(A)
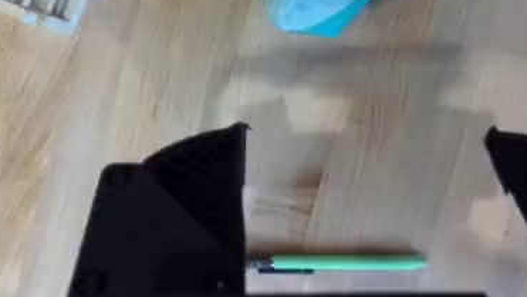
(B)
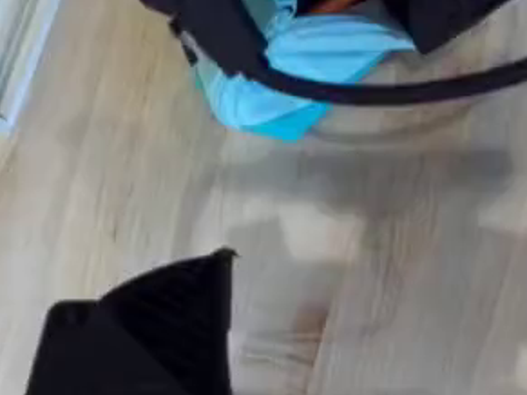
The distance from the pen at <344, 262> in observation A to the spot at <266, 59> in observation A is 17.0 centimeters.
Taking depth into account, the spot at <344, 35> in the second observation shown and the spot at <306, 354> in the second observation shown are 19.0 centimeters apart.
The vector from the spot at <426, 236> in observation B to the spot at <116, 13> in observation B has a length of 24.4 centimeters.
